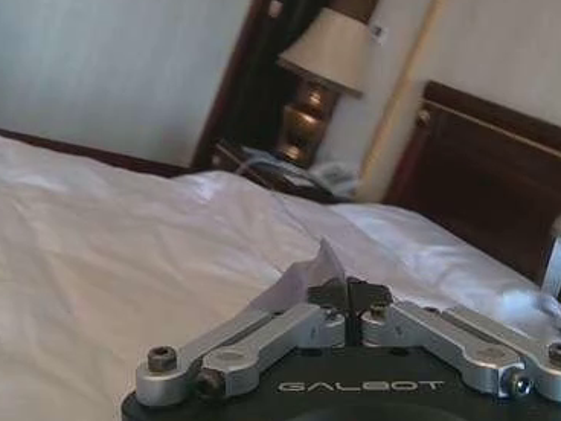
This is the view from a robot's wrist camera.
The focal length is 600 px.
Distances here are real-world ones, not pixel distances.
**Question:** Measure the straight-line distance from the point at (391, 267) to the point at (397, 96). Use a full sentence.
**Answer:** The point at (397, 96) lies at a distance from the point at (391, 267) of about 1.29 m.

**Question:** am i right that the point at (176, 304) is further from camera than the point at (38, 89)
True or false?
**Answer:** false

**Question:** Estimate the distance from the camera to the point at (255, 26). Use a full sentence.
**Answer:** Along the camera's viewing axis, the point at (255, 26) is 3.86 m out.

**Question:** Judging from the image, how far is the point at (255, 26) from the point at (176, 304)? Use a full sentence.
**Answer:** From the point at (255, 26) to the point at (176, 304) it is 3.08 m.

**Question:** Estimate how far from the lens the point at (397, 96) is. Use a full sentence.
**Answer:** Seen from the camera, the point at (397, 96) lies at a depth of 2.72 m.

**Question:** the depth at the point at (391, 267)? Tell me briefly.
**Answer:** The point at (391, 267) sits 1.64 m from the camera.

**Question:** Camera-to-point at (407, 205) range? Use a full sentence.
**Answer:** Along the camera's viewing axis, the point at (407, 205) is 2.54 m out.

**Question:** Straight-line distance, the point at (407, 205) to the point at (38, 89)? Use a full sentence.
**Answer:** The actual distance between the point at (407, 205) and the point at (38, 89) is close to 2.23 m.

